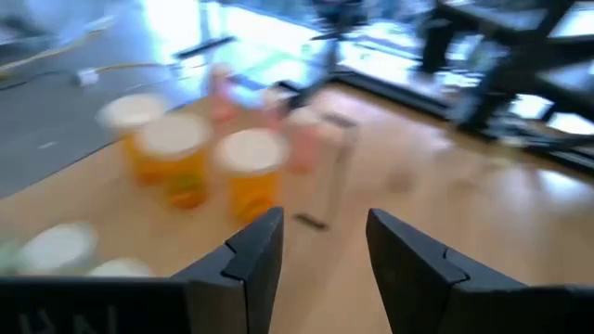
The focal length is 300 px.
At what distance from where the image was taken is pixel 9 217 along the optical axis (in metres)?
0.216

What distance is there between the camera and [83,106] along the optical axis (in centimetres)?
195.7

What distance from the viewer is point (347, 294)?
359 mm

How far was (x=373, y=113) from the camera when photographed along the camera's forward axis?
2.337 feet

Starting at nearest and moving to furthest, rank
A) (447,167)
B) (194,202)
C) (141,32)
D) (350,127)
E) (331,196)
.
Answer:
1. (194,202)
2. (331,196)
3. (447,167)
4. (350,127)
5. (141,32)

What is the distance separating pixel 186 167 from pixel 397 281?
18.8 cm

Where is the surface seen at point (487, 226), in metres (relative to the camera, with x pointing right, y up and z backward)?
(0.298, -0.090, -0.472)

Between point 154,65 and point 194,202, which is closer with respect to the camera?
point 194,202

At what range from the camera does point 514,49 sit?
0.554 metres

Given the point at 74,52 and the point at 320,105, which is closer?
the point at 320,105

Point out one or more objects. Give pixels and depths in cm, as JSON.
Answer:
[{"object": "orange bottles", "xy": [251, 181], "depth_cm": 22.3}]

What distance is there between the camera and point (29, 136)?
5.463 feet

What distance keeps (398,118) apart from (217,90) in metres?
0.494

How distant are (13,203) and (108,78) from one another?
2505 millimetres

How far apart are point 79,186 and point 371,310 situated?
0.322m

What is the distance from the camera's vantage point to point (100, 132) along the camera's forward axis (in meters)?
1.778

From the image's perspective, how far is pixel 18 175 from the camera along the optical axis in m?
1.441

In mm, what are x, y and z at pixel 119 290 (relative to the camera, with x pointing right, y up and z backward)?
(-21, -14, -34)
